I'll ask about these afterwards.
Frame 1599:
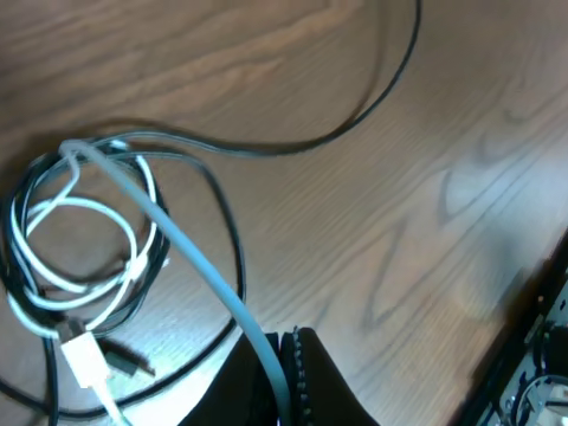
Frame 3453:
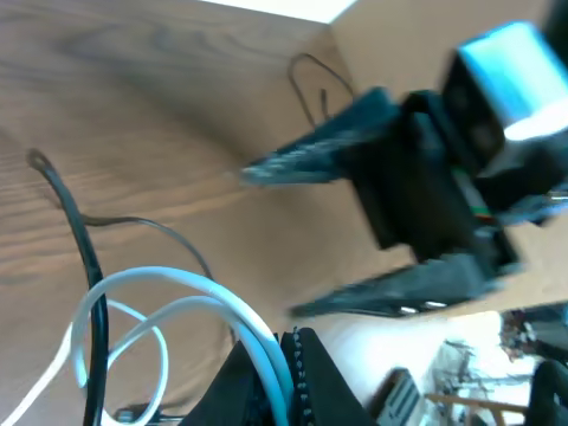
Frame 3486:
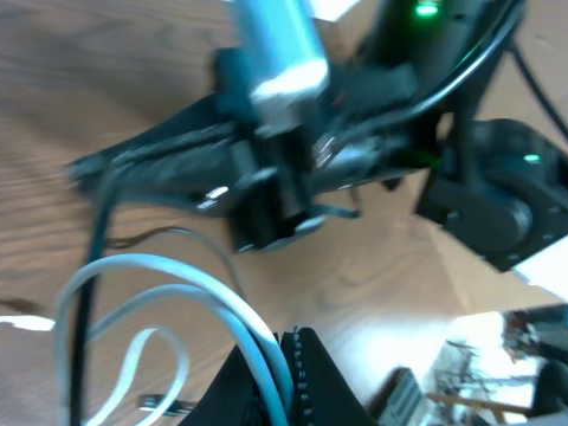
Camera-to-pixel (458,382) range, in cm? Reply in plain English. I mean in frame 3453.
Estimated at 251.1 centimeters.
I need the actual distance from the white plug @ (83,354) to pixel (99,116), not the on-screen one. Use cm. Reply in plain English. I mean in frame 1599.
About 14.3 centimeters apart.
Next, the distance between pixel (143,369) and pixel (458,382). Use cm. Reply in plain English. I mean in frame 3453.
~265.3 centimeters
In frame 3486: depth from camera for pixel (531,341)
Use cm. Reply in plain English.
Estimated at 277.7 centimeters.
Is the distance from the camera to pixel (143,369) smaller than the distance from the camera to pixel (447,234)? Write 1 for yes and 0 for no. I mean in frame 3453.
0
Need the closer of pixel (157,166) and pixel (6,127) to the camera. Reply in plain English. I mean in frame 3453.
Pixel (6,127) is nearer the lens.
